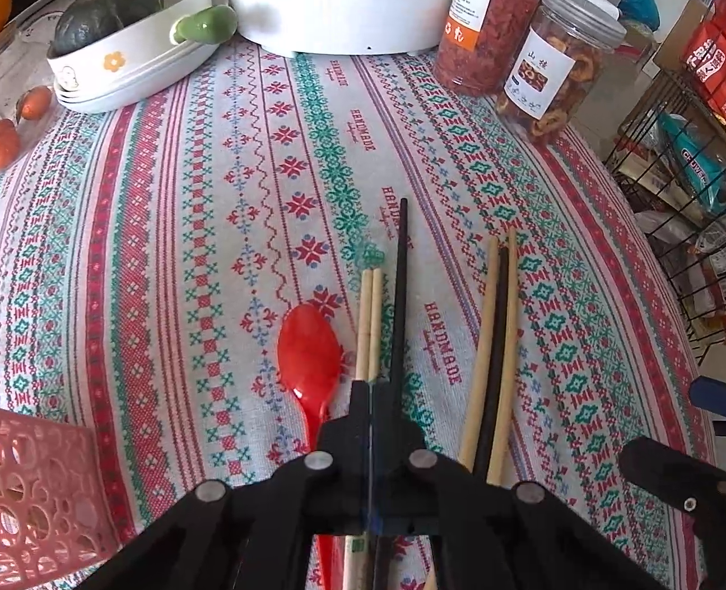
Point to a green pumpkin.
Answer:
(105, 9)

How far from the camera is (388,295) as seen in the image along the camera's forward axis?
0.16 metres

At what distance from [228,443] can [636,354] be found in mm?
227

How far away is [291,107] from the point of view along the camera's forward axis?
0.673 ft

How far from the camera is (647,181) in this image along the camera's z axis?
28.2 centimetres

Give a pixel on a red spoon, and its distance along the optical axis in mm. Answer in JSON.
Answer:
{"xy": [309, 356], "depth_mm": 140}

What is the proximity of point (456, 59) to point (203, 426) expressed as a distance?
28.2 centimetres

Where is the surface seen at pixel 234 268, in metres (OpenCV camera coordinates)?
(-0.063, -0.013, 0.160)

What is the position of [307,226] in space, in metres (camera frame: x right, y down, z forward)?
(-0.028, -0.035, 0.172)

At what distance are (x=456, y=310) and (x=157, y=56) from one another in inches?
10.32

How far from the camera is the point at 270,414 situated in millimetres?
135

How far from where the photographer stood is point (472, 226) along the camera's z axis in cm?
18.2

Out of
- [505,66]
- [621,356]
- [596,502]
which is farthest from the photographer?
[505,66]

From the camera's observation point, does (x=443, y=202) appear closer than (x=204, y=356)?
No

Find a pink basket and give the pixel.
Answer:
[15,490]

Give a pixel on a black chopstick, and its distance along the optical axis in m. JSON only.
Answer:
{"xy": [401, 288], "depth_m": 0.161}

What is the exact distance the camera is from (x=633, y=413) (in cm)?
14.4

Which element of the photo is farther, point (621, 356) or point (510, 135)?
point (510, 135)

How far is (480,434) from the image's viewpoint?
136 millimetres

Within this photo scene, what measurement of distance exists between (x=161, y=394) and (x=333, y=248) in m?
0.11

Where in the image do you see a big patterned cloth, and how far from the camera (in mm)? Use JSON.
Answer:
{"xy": [161, 232], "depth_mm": 163}

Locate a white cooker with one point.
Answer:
[329,3]

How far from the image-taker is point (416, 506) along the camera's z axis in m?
0.06
